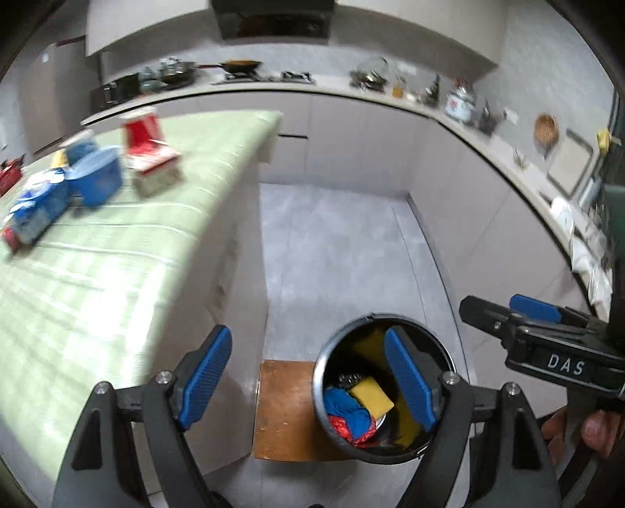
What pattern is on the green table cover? Checked
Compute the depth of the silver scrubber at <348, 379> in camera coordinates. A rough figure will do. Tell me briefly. The distance between the lens and the silver scrubber at <348, 379> is 50 centimeters.
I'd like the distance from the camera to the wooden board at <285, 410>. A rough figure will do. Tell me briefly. The camera sees the wooden board at <285, 410> at a depth of 46 centimeters.
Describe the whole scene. A gripper with blue pads is in a kitchen with pale cabinets and a grey floor, above a dark round bin holding colourful items. On the left is a counter with a light green cover and some packages, and a curved worktop with pans and utensils runs along the back and right.
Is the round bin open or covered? Open, with items inside
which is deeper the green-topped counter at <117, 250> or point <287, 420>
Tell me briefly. Depth comparison of the green-topped counter at <117, 250> and point <287, 420>: the farther is point <287, 420>.
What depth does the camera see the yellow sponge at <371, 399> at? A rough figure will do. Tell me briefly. The range from the camera to the yellow sponge at <371, 399> is 48 centimeters.
